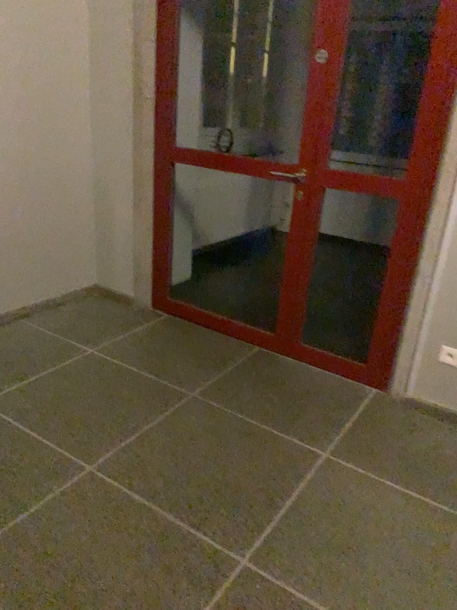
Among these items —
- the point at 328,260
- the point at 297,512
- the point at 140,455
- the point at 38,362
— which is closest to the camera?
the point at 297,512

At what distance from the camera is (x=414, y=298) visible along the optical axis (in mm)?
2432

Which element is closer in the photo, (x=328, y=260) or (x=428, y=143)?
(x=428, y=143)

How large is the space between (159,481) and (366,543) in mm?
788

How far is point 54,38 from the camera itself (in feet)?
9.72

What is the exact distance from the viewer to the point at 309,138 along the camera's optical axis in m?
2.53

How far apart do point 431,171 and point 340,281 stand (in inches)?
83.1

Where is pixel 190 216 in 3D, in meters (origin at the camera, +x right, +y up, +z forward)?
(-0.31, 0.68, 4.22)

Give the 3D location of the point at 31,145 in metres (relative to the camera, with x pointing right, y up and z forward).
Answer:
(-1.16, 0.90, 3.00)

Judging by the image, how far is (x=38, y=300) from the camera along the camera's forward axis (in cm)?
336

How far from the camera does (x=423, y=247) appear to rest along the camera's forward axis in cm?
233

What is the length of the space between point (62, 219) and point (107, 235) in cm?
32

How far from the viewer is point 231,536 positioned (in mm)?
1755

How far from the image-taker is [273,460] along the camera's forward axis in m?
2.13

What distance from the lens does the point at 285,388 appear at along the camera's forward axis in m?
2.68

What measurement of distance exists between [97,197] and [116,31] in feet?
3.39

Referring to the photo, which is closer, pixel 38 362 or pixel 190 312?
pixel 38 362

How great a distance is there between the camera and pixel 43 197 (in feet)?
10.4

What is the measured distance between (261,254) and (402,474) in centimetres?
300

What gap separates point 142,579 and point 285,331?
5.22 ft

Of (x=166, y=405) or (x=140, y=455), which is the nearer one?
(x=140, y=455)

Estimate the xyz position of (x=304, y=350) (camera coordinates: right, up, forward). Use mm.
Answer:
(441, -297, 2906)

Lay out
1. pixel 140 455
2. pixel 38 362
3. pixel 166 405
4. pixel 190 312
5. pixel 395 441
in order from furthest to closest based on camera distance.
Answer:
pixel 190 312, pixel 38 362, pixel 166 405, pixel 395 441, pixel 140 455
